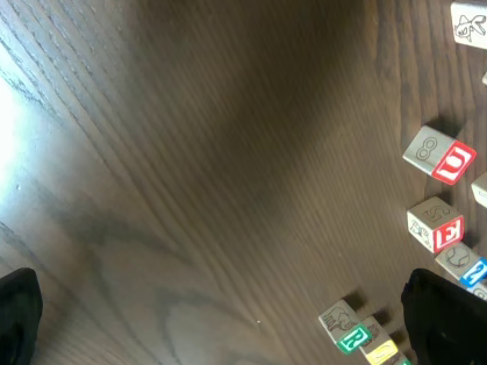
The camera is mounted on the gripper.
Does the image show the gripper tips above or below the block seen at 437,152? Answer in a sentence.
In the image, the gripper tips are below the block seen at 437,152.
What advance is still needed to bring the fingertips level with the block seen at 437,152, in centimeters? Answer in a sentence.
In the pointing direction, the distance still to close between the jaws and the block seen at 437,152 is 17.8 cm.
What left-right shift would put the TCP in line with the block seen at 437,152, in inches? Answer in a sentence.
To line the gripper up with the block seen at 437,152, it needs to move 6.3 in to the right.
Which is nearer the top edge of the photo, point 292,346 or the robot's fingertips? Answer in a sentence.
The robot's fingertips are closer to the top edge than point 292,346.
